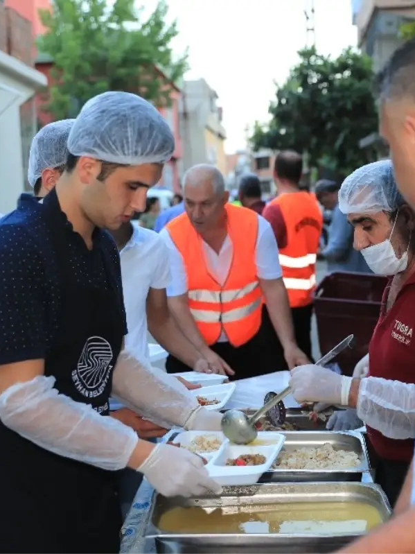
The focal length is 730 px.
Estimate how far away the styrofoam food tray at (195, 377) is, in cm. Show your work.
Edges: (169, 375), (228, 381)
True span ≈ 25.7 cm
Span in pixels = √((228 - 169)² + (381 - 375)²) = 59 px
Depth = focal length × true span / span in pixels = 730 × 25.7 / 59 = 318.0 cm
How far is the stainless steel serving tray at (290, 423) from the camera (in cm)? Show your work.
Edges: (239, 410), (331, 411)
True span ≈ 34.1 cm
Span in pixels = √((331 - 239)² + (411 - 410)²) = 92 px
Depth = focal length × true span / span in pixels = 730 × 34.1 / 92 = 270.6 cm
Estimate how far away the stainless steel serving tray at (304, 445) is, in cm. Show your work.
Edges: (261, 477), (369, 475)
True span ≈ 34.5 cm
Span in pixels = √((369 - 261)² + (477 - 475)²) = 108 px
Depth = focal length × true span / span in pixels = 730 × 34.5 / 108 = 233.2 cm
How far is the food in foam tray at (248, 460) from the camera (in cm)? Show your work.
Edges: (226, 461), (265, 459)
True span ≈ 11.6 cm
Span in pixels = √((265 - 226)² + (461 - 459)²) = 39 px
Depth = focal length × true span / span in pixels = 730 × 11.6 / 39 = 217.1 cm
